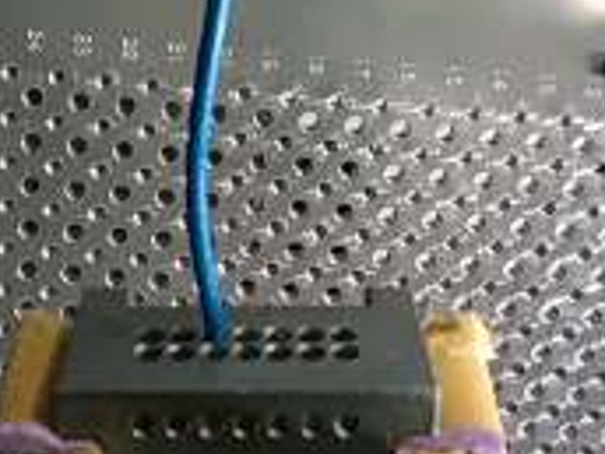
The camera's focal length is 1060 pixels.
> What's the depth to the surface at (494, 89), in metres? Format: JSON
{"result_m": 0.460}
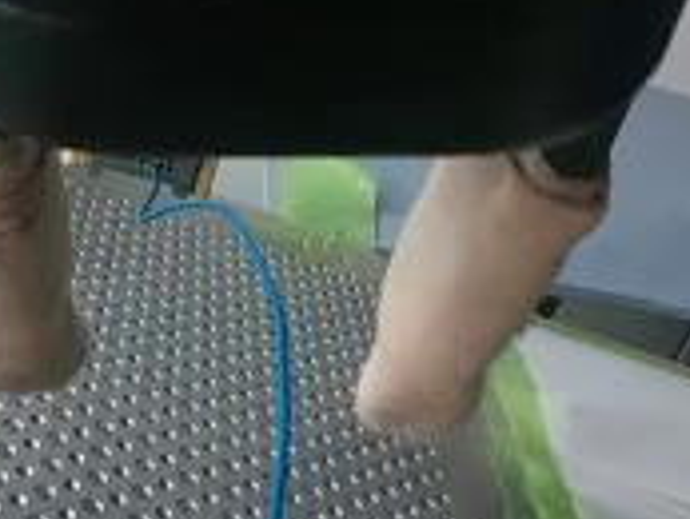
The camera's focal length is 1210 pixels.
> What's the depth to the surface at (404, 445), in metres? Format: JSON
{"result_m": 0.628}
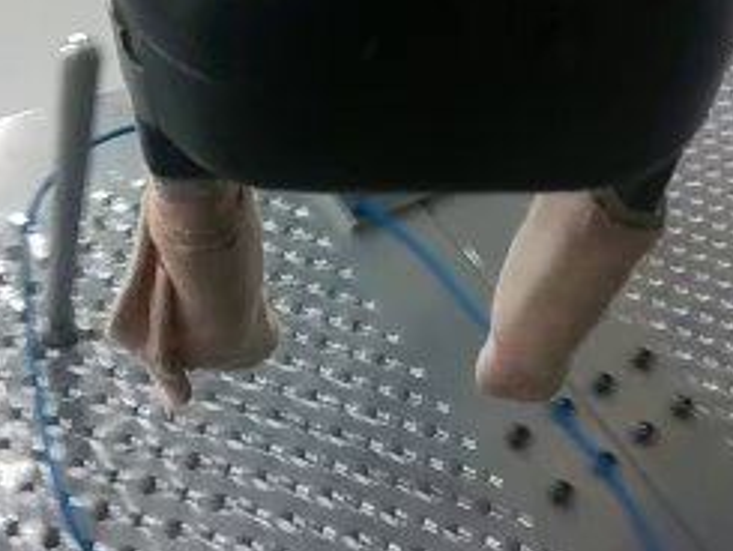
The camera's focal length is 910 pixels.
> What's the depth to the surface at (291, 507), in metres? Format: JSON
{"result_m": 0.365}
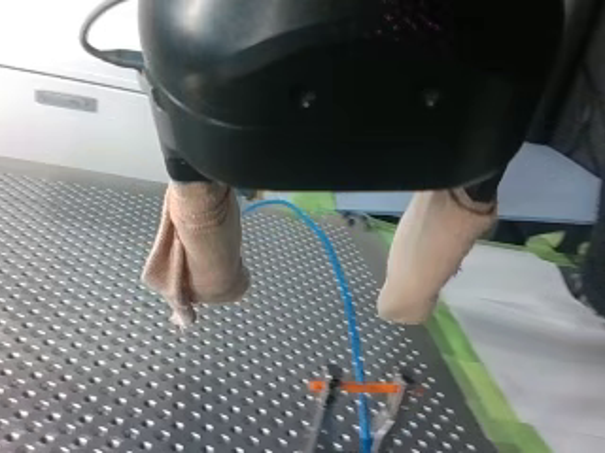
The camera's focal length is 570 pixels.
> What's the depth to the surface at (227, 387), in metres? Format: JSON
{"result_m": 0.433}
